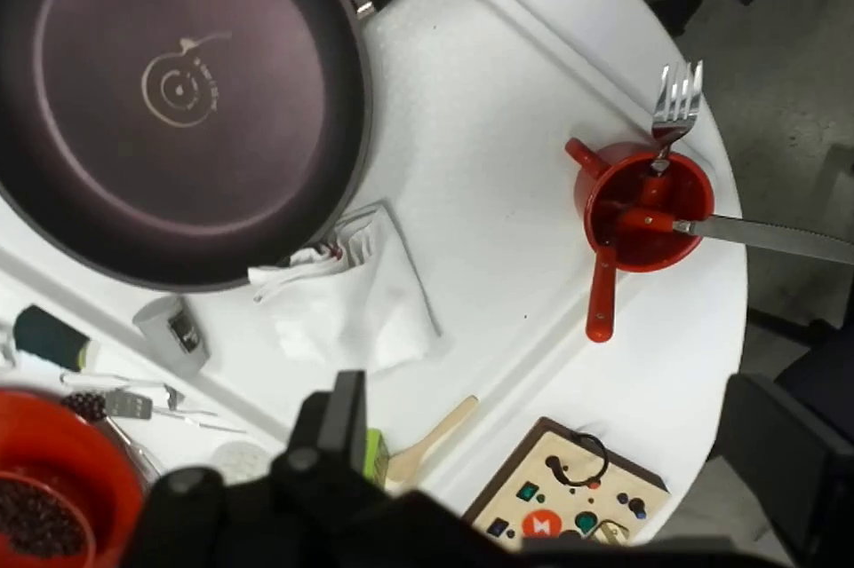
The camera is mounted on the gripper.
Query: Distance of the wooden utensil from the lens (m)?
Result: 0.639 m
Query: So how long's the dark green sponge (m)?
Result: 0.073 m
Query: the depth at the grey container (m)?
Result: 0.582 m
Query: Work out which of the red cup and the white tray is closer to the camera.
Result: the red cup
